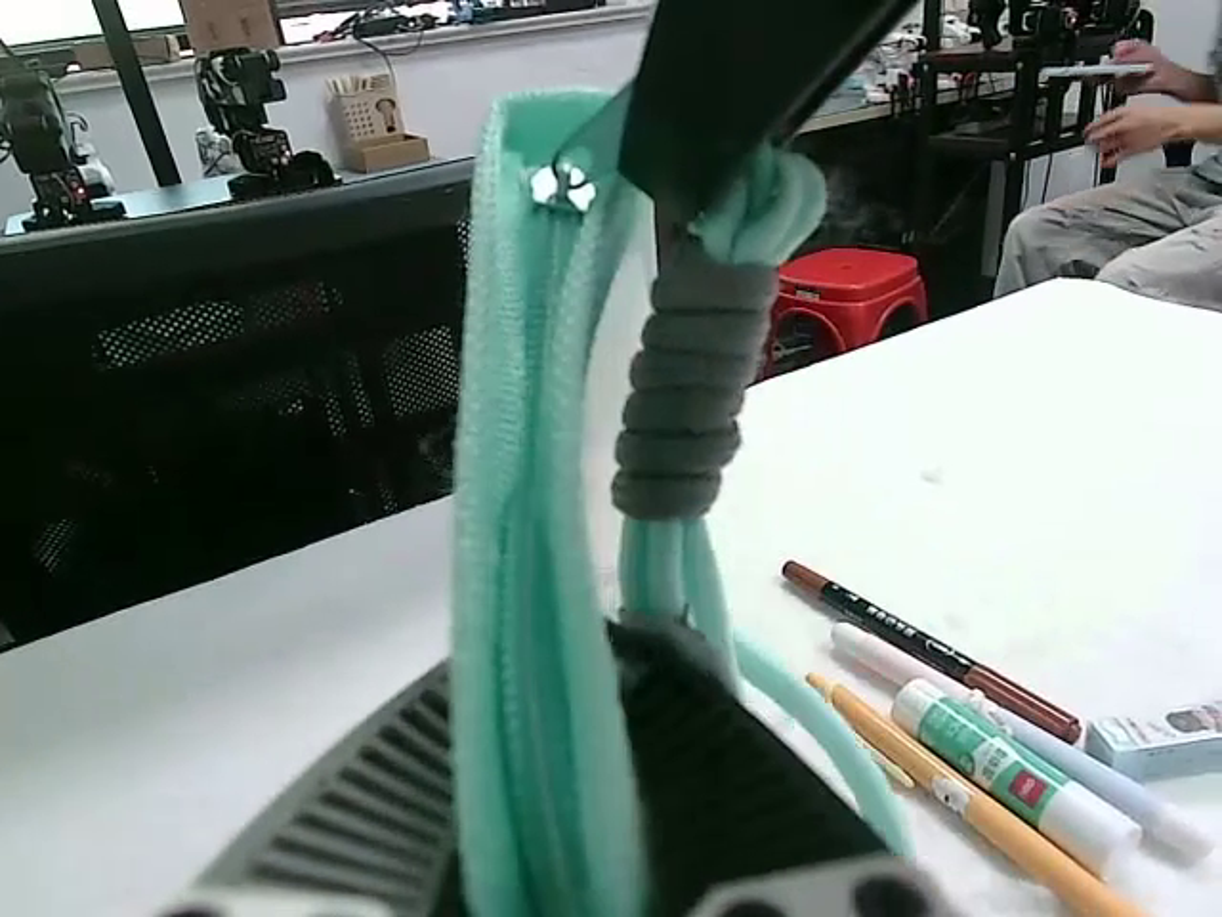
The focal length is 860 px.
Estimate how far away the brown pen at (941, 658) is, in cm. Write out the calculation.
Physical size ~ 14.7 cm
Opposite edges: (782, 570), (1079, 735)
Apparent size = sqrt((1079 - 782)**2 + (735 - 570)**2) = 340 px
Depth = focal length * physical size / apparent size = 860 * 14.7 / 340 = 37.2 cm
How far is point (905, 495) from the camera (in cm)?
48.3
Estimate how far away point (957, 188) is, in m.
2.43
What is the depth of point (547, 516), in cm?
10.4
